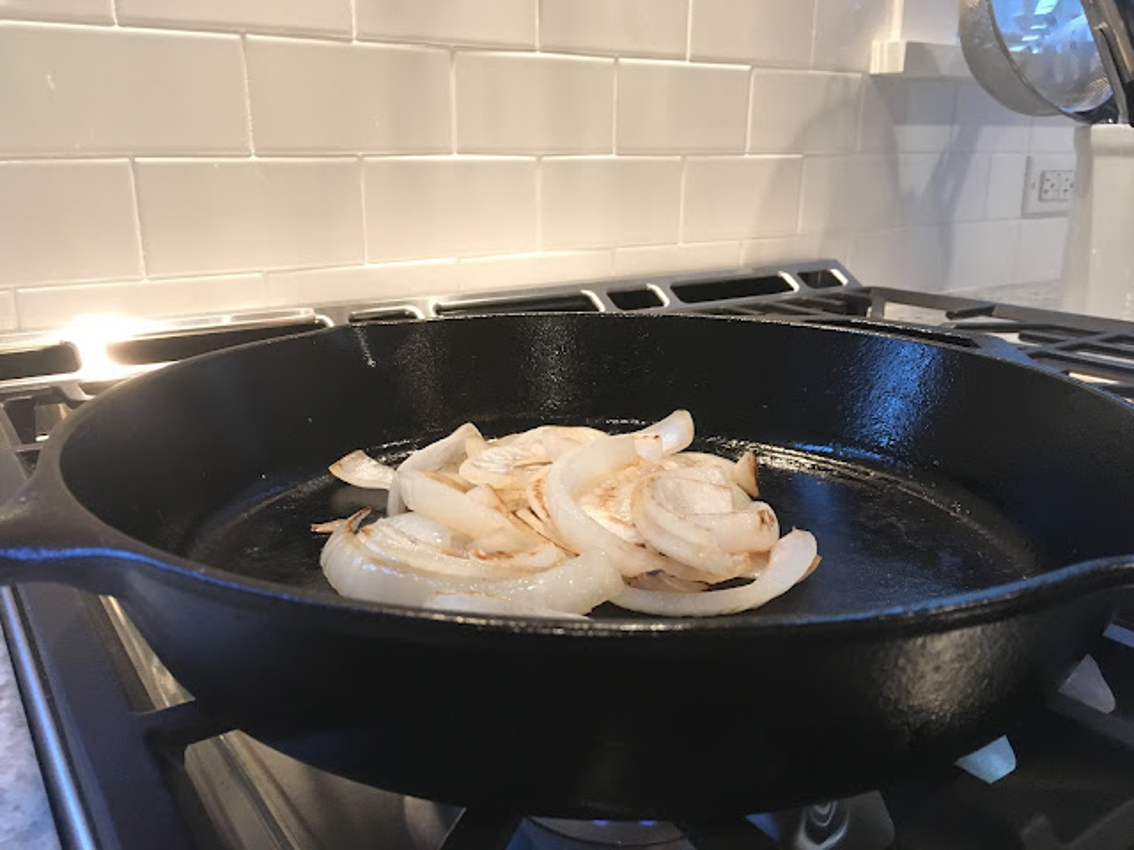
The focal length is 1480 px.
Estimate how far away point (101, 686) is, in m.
0.341
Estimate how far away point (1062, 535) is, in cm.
43.3
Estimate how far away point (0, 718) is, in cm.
34.6
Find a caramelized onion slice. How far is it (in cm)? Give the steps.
Position in the image: (422, 585)
Endpoints: (323, 571), (621, 588)
Apparent span = √((621 - 323)² + (588 - 571)²) = 298 px
Actual span ≈ 7.5 cm
Distance = focal length × actual span / apparent span = 1480 × 7.5 / 298 = 37.2 cm
